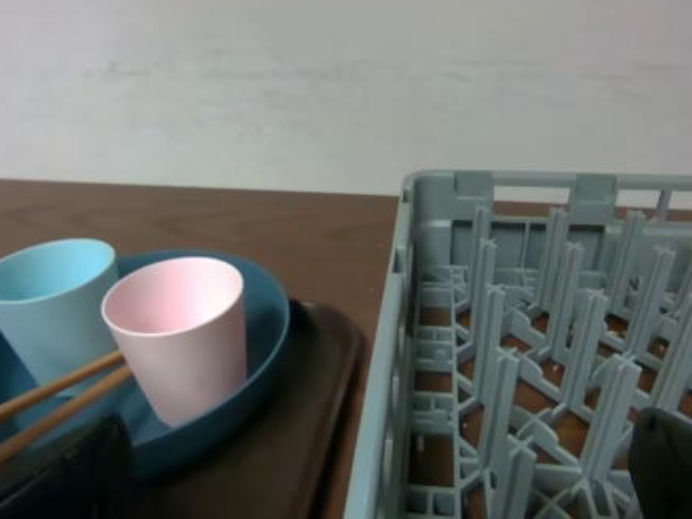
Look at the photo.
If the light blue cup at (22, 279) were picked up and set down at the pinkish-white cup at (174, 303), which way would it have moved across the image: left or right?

right

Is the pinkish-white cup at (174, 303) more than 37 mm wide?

Yes.

